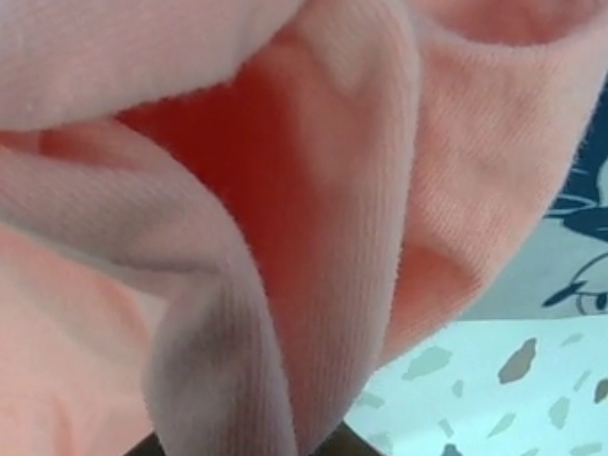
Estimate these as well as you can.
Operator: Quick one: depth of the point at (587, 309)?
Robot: 0.250 metres
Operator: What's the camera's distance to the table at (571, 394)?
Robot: 0.307 metres
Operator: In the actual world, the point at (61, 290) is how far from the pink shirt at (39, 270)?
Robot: 0.006 metres
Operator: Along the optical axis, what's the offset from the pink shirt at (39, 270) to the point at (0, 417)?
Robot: 0.032 metres
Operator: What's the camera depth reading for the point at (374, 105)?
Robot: 0.100 metres
